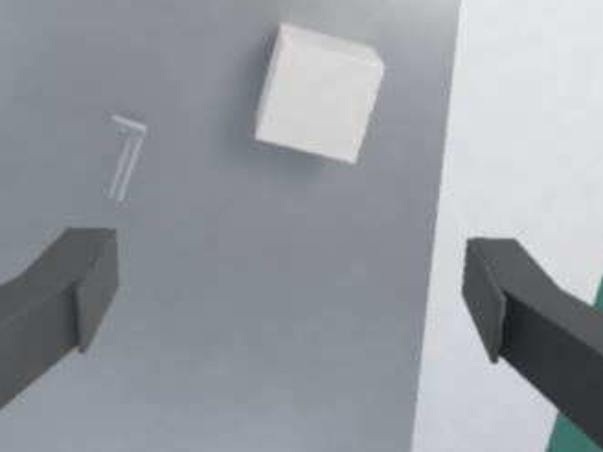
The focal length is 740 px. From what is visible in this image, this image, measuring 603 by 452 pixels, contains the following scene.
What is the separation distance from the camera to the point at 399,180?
388mm

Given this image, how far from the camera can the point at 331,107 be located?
323 millimetres

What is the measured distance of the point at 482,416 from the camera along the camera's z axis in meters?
0.452

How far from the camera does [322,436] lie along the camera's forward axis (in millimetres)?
452

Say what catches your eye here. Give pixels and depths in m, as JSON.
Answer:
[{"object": "hex key", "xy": [127, 155], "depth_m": 0.370}, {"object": "block", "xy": [318, 94], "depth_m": 0.320}]

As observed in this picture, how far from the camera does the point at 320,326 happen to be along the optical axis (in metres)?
0.421

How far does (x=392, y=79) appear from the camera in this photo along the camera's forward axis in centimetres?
36.5

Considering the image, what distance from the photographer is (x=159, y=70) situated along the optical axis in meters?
0.359
